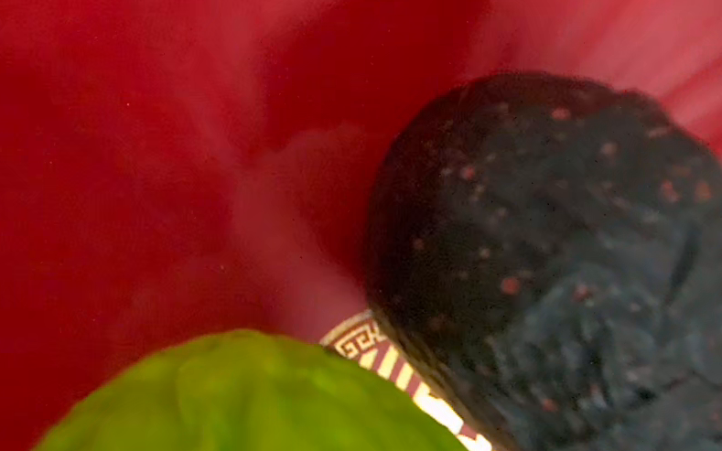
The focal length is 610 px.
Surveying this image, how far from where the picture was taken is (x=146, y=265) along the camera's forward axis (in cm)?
11.2

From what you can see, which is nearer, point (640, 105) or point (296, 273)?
point (640, 105)

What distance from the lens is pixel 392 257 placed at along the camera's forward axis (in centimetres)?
9.7

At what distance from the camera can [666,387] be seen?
92mm

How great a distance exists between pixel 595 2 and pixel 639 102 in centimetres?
3.7

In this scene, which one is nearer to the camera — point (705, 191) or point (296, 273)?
point (705, 191)

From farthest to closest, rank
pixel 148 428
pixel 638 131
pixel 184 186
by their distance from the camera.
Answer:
1. pixel 184 186
2. pixel 638 131
3. pixel 148 428

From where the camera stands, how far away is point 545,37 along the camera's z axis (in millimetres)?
124

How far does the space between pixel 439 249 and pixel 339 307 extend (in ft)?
0.148

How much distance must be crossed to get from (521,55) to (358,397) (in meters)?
0.077

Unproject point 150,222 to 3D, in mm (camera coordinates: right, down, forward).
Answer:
(-39, 0, 108)

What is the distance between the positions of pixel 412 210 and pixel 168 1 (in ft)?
0.148

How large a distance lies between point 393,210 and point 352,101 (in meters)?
0.032

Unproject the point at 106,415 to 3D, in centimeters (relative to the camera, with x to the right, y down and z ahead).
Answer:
(-3.0, 2.1, 6.9)

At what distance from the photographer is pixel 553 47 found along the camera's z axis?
0.126 metres

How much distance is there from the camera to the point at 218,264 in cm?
12.0

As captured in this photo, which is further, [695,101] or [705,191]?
[695,101]

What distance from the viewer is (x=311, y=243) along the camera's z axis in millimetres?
127

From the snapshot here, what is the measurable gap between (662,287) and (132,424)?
2.72 inches

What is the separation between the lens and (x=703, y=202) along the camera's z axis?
0.090 meters

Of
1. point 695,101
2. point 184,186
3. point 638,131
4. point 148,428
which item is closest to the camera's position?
point 148,428

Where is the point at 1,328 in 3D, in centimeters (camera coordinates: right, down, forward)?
(-5.9, 1.6, 9.2)

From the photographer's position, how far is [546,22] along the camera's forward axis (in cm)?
12.2
